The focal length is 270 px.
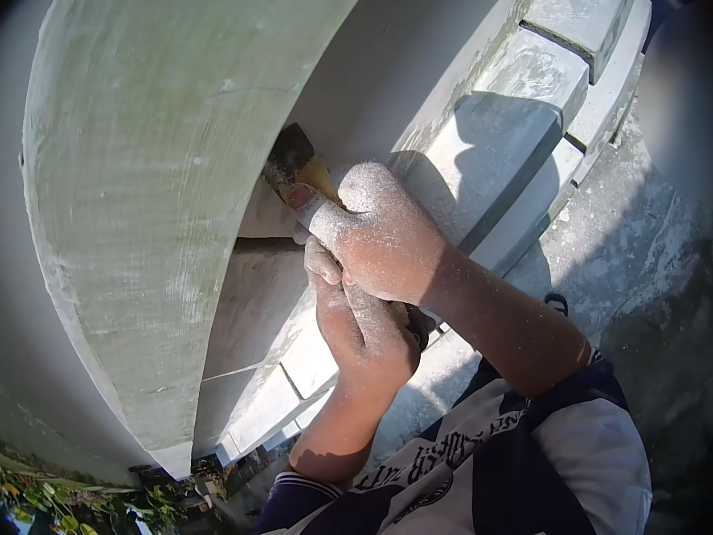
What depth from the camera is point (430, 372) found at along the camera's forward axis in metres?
1.36

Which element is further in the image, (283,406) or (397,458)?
(283,406)

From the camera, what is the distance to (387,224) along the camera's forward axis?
14.2cm

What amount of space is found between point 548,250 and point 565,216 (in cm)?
17.1

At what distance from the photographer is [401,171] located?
10.02 inches

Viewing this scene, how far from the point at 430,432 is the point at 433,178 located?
1.162ft

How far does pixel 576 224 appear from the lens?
87.1 cm

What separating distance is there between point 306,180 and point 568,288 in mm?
1217

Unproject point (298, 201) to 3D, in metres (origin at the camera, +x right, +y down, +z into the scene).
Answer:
(-0.035, -0.040, 0.162)

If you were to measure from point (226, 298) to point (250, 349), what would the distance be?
144 mm

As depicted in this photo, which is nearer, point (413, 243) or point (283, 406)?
point (413, 243)

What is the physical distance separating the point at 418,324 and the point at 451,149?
0.17 meters

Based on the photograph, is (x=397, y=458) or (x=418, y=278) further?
(x=397, y=458)

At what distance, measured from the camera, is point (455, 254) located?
167 mm

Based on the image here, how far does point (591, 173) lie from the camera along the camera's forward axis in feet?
2.69

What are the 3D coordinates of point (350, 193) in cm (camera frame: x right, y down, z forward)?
(-0.4, -4.4, 15.8)

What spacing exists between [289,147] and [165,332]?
12.8 centimetres

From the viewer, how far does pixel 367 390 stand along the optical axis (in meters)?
0.19

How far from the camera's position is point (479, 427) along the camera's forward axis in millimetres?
327

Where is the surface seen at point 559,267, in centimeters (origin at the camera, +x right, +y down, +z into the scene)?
(88.4, -0.3, 95.1)

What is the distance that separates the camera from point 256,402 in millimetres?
552

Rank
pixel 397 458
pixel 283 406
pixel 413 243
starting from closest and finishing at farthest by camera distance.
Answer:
pixel 413 243, pixel 397 458, pixel 283 406

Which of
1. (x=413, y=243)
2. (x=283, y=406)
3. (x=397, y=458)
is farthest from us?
(x=283, y=406)
